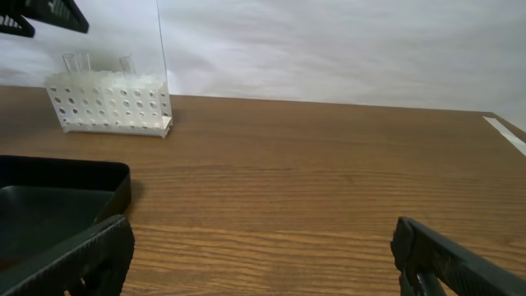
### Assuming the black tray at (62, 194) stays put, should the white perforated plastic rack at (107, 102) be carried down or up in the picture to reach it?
Down

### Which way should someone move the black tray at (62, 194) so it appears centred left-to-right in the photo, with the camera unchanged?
Right

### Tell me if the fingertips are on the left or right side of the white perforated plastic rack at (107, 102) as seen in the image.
Right

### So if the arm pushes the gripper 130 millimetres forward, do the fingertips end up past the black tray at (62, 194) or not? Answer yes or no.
No

